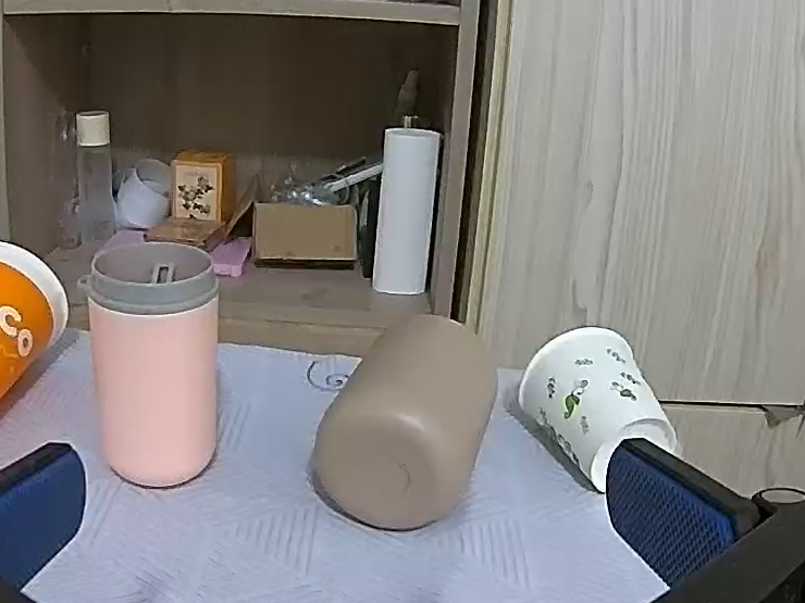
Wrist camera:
Query: If the wrist rolled 180 degrees so the camera is upside down, would the grey lid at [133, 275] show up to the right or left of the orange CoCo paper cup at [0, 304]?
Result: left
Query: If a flashlight at the brown cup at [398, 442] were aimed straight at the orange CoCo paper cup at [0, 304], which way across the photo would its beam point, left or right?
Result: left
Query: If the robot clears objects from left to right in the image, which does it pick first, the brown cup at [398, 442] or the white patterned cup at [585, 393]?
Result: the brown cup
Query: Which horizontal direction in the camera image points from the grey lid toward the white patterned cup at [585, 393]: left or right?
Result: right
